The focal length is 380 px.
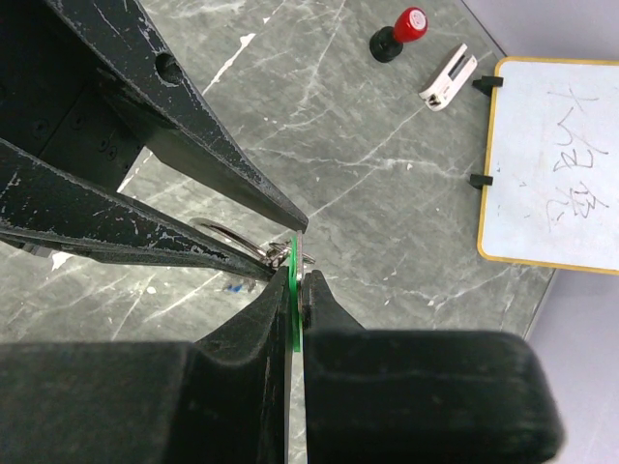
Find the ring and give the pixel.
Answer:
[225,233]

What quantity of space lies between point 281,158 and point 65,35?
357mm

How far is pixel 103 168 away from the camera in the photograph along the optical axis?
14.5 centimetres

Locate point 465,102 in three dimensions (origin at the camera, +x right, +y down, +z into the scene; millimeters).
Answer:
(223, -189, 567)

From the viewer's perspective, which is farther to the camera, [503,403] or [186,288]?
[186,288]

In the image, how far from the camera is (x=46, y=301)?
1.156ft

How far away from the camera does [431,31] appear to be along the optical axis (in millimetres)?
543

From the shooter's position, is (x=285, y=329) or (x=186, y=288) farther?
(x=186, y=288)

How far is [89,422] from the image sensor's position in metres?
0.030

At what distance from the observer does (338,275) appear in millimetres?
478

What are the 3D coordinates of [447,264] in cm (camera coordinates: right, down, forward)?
(18.9, 5.1, 55.1)

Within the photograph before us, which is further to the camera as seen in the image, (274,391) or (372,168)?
(372,168)

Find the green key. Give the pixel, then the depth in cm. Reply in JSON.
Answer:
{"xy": [293, 290], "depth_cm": 12.0}

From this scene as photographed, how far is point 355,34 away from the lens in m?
0.491

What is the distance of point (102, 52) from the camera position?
96mm

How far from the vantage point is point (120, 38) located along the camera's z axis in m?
0.098

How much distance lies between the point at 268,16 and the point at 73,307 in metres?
0.378

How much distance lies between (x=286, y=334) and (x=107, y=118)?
10.5 centimetres

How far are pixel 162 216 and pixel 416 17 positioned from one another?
431 millimetres
